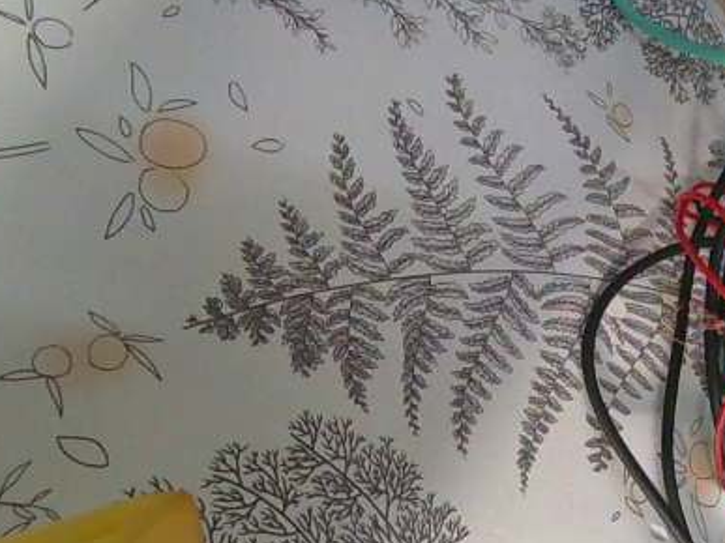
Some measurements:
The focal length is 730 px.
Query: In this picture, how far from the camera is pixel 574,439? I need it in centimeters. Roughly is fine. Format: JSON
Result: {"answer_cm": 17}
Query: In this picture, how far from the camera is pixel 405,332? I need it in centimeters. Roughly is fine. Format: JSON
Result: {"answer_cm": 16}
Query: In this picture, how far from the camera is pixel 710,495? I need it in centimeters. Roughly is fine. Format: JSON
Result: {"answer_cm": 19}
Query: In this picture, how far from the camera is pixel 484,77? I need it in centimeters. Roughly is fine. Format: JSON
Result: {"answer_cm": 19}
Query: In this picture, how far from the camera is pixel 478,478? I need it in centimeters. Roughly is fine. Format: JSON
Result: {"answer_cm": 16}
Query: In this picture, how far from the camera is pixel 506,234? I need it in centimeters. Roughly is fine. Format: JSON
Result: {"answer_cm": 18}
